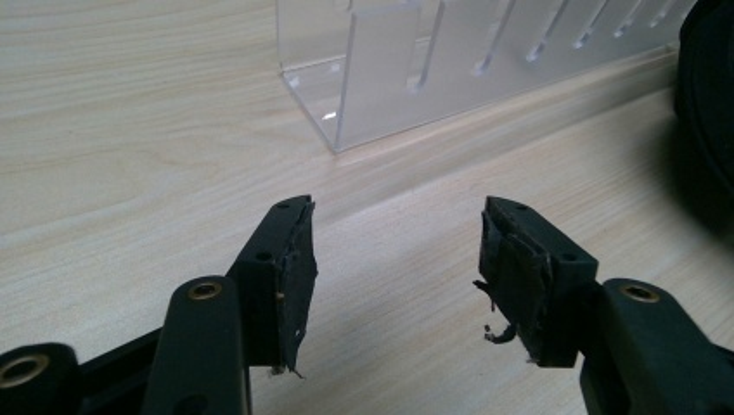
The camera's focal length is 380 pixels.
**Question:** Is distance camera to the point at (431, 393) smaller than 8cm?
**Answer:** No

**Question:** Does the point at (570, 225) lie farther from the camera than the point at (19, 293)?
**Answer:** Yes

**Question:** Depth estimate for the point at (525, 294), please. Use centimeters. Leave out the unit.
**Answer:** 8.3

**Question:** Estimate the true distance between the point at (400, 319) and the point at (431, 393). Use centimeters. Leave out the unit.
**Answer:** 2.6

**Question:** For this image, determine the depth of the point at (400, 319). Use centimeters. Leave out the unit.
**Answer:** 13.8

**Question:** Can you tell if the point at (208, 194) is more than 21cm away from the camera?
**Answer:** No

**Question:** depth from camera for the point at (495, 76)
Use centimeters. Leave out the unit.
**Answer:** 19.5

